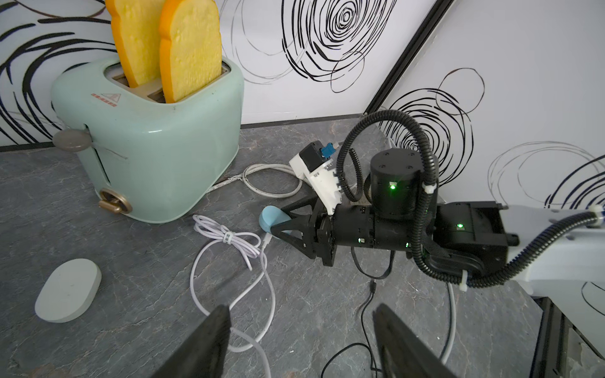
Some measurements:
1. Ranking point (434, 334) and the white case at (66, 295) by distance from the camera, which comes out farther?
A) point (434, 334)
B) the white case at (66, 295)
A) point (434, 334)
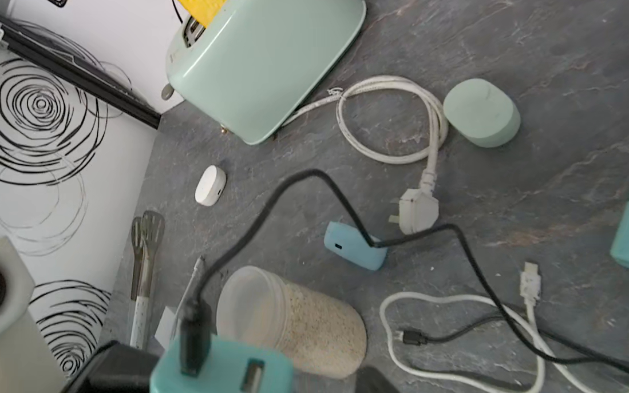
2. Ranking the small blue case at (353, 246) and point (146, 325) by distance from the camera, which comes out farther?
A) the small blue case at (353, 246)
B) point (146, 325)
B) point (146, 325)
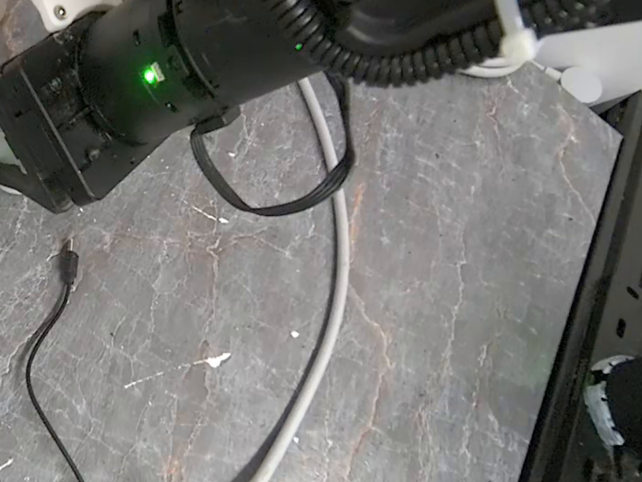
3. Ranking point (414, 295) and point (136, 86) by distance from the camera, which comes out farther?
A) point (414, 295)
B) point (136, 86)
A) point (414, 295)
